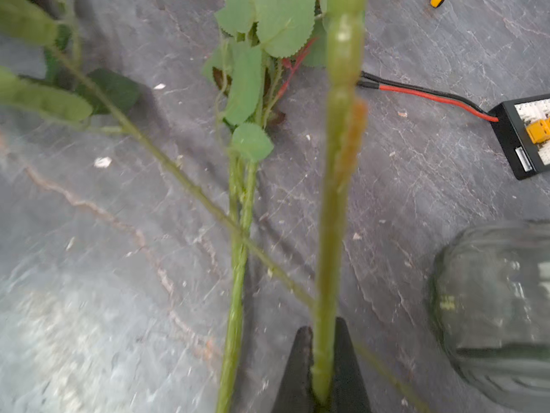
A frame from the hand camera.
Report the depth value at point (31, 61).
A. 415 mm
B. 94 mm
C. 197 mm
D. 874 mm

C. 197 mm

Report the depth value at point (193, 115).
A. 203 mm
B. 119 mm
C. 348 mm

A. 203 mm

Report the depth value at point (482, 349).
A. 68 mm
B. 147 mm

B. 147 mm

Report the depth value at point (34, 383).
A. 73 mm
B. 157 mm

B. 157 mm

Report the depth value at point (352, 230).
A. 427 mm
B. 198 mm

B. 198 mm

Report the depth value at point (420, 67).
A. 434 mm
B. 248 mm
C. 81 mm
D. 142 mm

B. 248 mm

